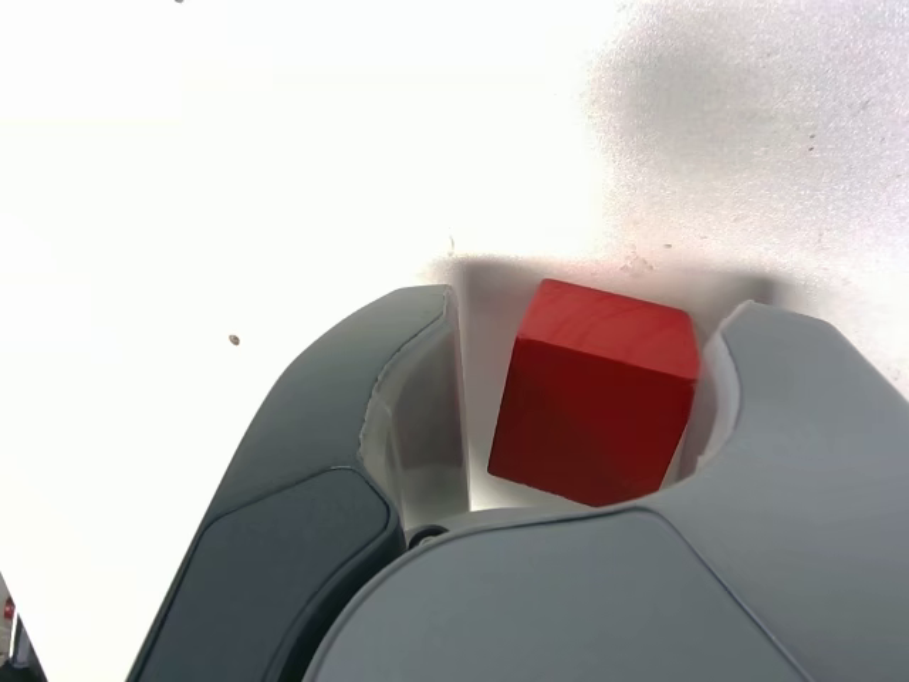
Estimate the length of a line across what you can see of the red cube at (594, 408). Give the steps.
Real size: about 5.2 cm
Opposite edges: (573, 499), (621, 296)
Size in pixels = sqrt((621 - 573)^2 + (499 - 296)^2) = 209 px
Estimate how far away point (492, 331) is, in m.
0.164
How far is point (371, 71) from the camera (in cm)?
14.4
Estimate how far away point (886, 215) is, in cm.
12.1
